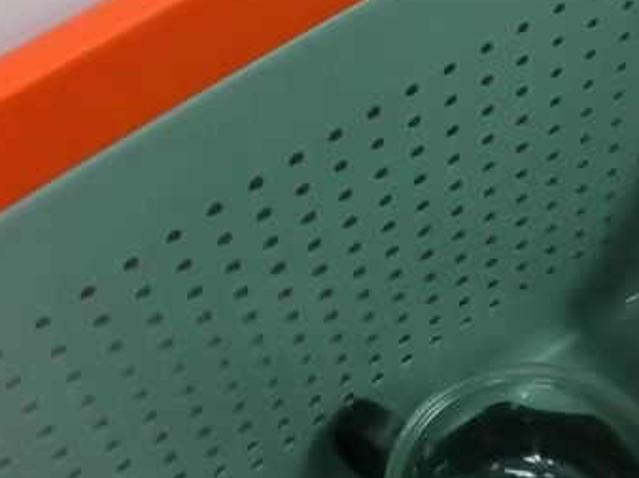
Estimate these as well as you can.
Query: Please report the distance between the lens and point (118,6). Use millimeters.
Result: 197 mm
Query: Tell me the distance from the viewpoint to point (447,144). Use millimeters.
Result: 264 mm
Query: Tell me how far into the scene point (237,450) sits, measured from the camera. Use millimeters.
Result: 296 mm
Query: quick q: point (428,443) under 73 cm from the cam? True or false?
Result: true
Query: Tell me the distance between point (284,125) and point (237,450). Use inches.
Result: 4 in
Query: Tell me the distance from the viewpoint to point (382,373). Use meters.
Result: 0.32 m
